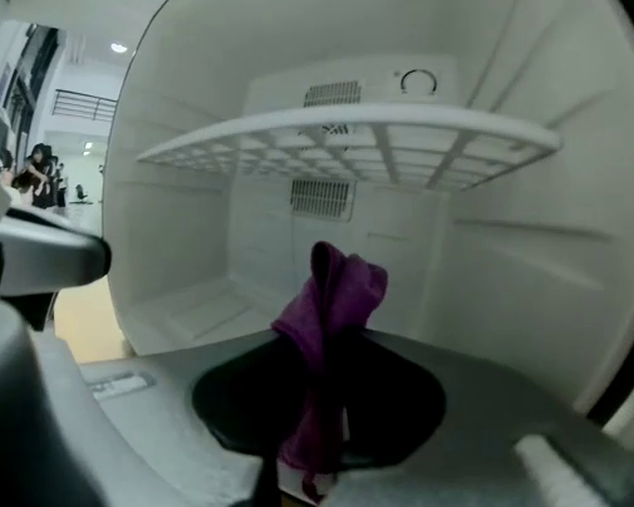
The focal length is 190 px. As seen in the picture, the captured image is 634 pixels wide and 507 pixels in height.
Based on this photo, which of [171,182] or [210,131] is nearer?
[210,131]

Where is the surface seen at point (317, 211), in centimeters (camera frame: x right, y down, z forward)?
(0.0, -5.8, 25.8)

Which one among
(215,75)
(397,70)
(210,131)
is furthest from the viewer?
(215,75)

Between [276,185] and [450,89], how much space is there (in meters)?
0.27

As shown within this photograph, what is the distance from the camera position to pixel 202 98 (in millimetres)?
211

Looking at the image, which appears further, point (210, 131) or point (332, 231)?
point (332, 231)

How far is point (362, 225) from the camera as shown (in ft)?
0.77

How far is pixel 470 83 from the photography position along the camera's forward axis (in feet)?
0.36

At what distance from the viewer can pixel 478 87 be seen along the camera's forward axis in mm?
94

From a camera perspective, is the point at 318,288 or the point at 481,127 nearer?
the point at 481,127

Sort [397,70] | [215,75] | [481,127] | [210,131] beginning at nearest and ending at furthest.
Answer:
[481,127], [210,131], [397,70], [215,75]

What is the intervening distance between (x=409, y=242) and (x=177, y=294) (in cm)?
34.5

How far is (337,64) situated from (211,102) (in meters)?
0.20

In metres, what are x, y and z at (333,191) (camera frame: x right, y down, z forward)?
(0.022, -0.082, 0.242)

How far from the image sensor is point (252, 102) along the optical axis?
0.892 feet

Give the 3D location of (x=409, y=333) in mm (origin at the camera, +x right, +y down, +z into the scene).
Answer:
(122, 108, 231)

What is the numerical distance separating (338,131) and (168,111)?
9.39 inches

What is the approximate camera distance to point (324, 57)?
0.19 m

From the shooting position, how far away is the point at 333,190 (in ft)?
0.79

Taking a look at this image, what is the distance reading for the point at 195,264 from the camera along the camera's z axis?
289 millimetres

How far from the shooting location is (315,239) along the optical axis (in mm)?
266

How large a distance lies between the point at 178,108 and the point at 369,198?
29.7 centimetres

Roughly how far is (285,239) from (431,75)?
1.001 ft
